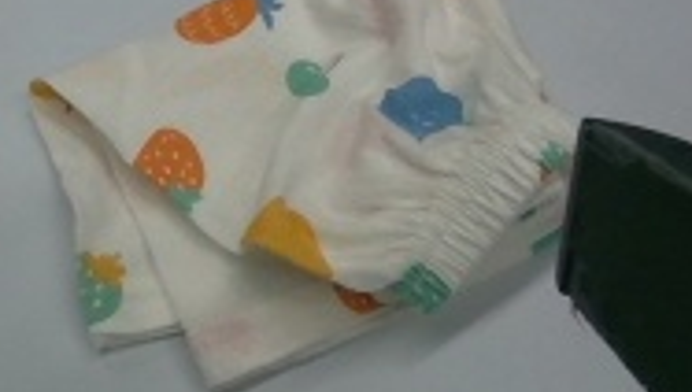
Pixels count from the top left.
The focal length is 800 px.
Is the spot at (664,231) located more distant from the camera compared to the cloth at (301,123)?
no
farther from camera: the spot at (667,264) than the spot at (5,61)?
no
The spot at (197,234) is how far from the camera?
roughly 24.4 cm
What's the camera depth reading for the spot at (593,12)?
roughly 34.1 cm
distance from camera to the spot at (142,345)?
roughly 22.3 cm
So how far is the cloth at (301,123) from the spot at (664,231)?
roughly 17.4 cm
